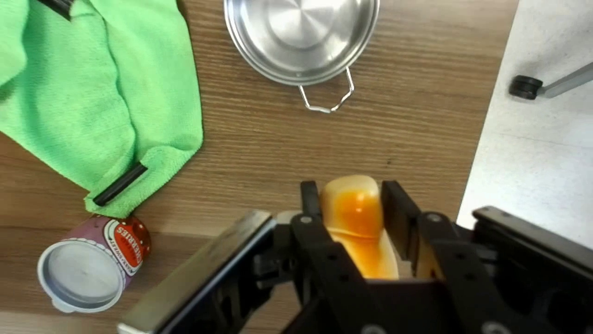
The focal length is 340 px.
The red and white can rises 1.9 in from the tabletop.
